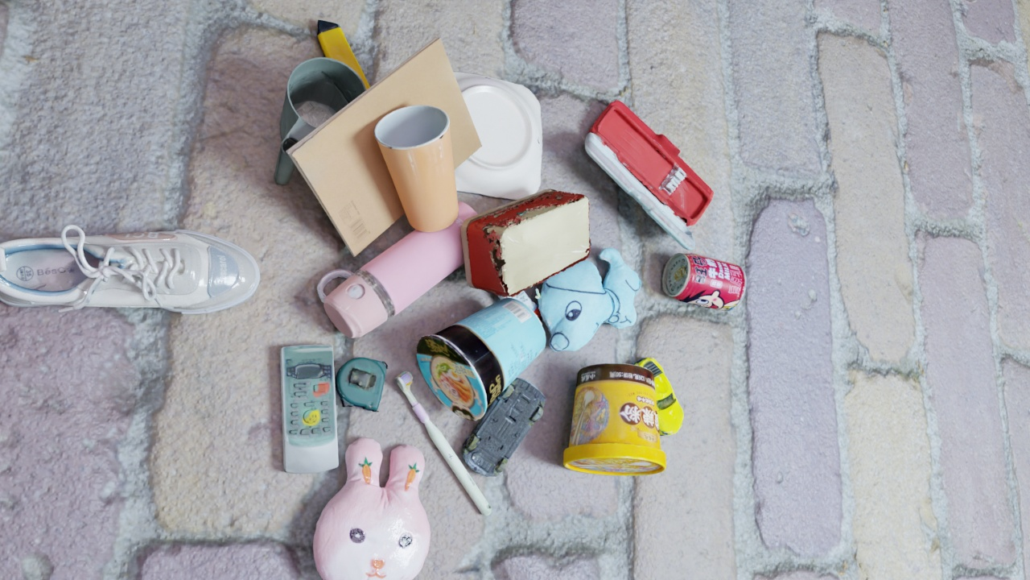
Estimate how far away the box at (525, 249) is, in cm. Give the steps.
Edge pixels: (464, 268), (589, 222)
Actual size ≈ 15.6 cm
Size in pixels = sqrt((589 - 464)^2 + (268 - 222)^2) = 133 px
Focal length ≈ 740 px
Depth = focal length * actual size / size in pixels = 740 * 15.6 / 133 = 86.8 cm
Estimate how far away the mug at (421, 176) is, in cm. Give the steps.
Edge pixels: (409, 106), (424, 232)
Actual size ≈ 13.8 cm
Size in pixels = sqrt((424 - 409)^2 + (232 - 106)^2) = 127 px
Depth = focal length * actual size / size in pixels = 740 * 13.8 / 127 = 80.4 cm
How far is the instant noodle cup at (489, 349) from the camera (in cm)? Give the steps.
Edge pixels: (428, 386), (545, 331)
Actual size ≈ 14.7 cm
Size in pixels = sqrt((545 - 428)^2 + (386 - 331)^2) = 129 px
Depth = focal length * actual size / size in pixels = 740 * 14.7 / 129 = 84.3 cm
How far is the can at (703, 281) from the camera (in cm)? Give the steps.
Edge pixels: (662, 271), (744, 291)
Actual size ≈ 11.4 cm
Size in pixels = sqrt((744 - 662)^2 + (291 - 271)^2) = 84 px
Depth = focal length * actual size / size in pixels = 740 * 11.4 / 84 = 100.4 cm
